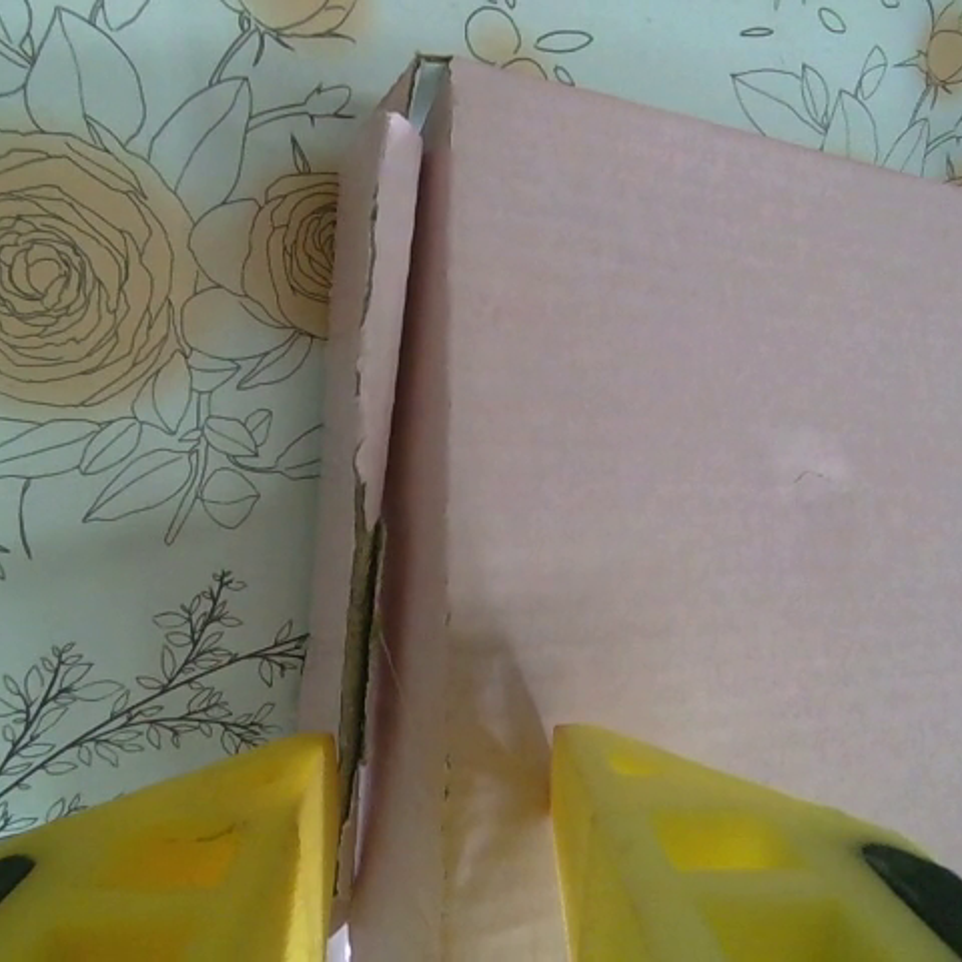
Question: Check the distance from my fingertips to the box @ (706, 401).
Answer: About 6.1 cm

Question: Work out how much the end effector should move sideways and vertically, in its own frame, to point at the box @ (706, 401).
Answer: 3.7 cm to the right / 3.4 cm up

